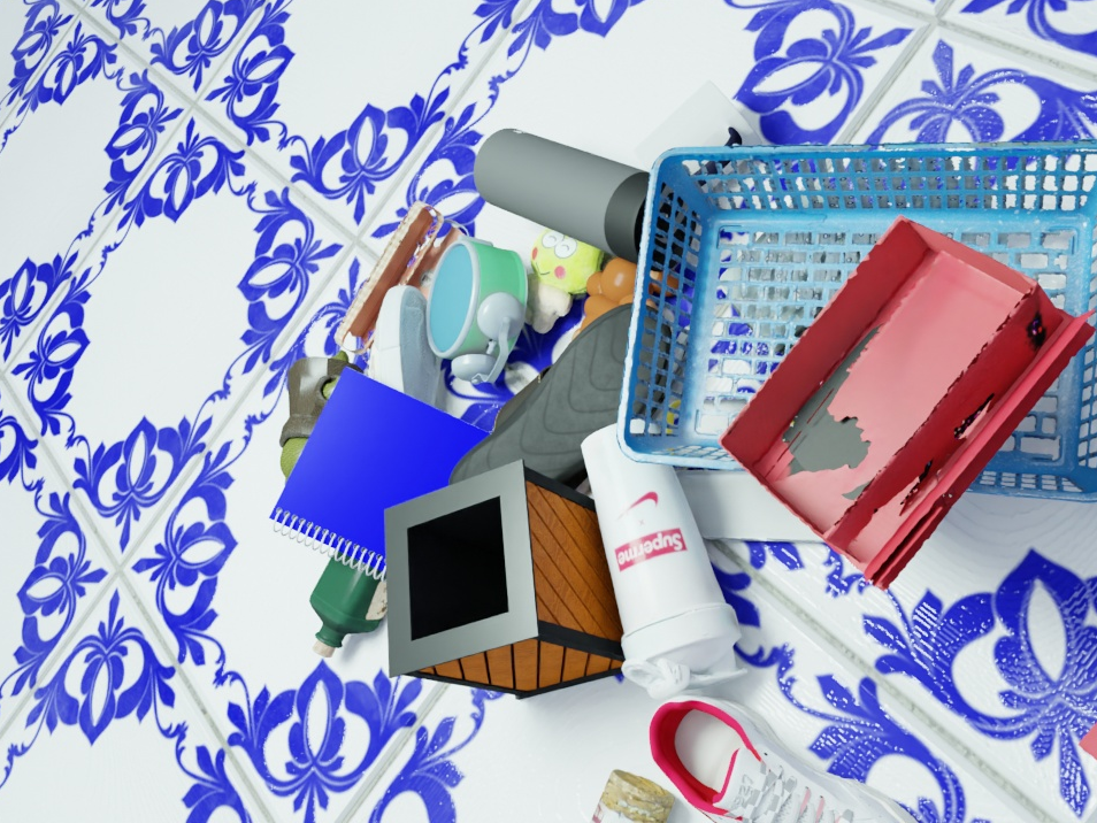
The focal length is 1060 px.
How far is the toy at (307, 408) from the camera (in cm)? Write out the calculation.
Opposite edges: (346, 353), (279, 465)
Real span ≈ 14.1 cm
Span in pixels = √((346 - 279)² + (465 - 353)²) = 131 px
Distance from the camera = focal length · real span / span in pixels = 1060 · 14.1 / 131 = 114.1 cm
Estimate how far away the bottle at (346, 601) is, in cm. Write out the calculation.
Opposite edges: (331, 557), (330, 657)
Real span ≈ 9.9 cm
Span in pixels = √((331 - 330)² + (657 - 557)²) = 100 px
Distance from the camera = focal length · real span / span in pixels = 1060 · 9.9 / 100 = 104.9 cm
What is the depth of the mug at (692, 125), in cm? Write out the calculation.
Opposite edges: (634, 152), (757, 125)
Real span ≈ 11.8 cm
Span in pixels = √((757 - 634)² + (152 - 125)²) = 126 px
Distance from the camera = focal length · real span / span in pixels = 1060 · 11.8 / 126 = 99.3 cm
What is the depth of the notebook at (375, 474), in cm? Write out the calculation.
Opposite edges: (418, 400), (335, 559)
Real span ≈ 17.2 cm
Span in pixels = √((418 - 335)² + (559 - 400)²) = 179 px
Distance from the camera = focal length · real span / span in pixels = 1060 · 17.2 / 179 = 101.9 cm
